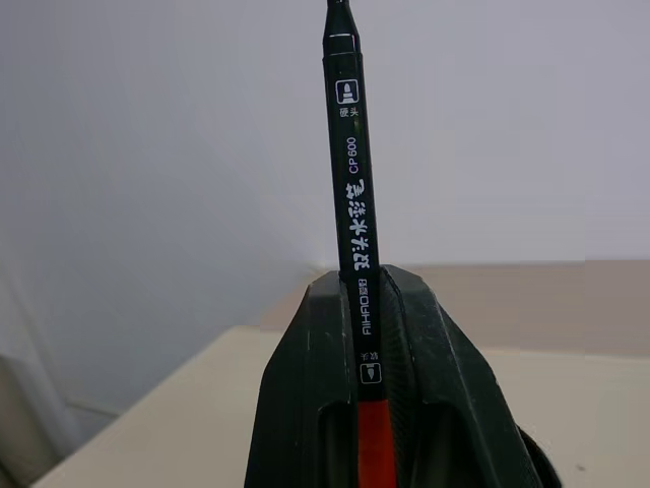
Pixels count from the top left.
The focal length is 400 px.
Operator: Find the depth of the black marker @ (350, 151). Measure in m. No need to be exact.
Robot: 0.09 meters
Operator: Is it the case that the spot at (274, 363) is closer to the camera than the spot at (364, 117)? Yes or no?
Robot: Yes
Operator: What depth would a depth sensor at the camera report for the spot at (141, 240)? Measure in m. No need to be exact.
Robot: 0.79 meters
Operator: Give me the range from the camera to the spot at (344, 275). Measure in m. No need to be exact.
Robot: 0.09 meters
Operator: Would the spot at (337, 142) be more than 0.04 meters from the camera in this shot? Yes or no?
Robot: Yes
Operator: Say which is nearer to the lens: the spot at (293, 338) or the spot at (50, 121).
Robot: The spot at (293, 338)
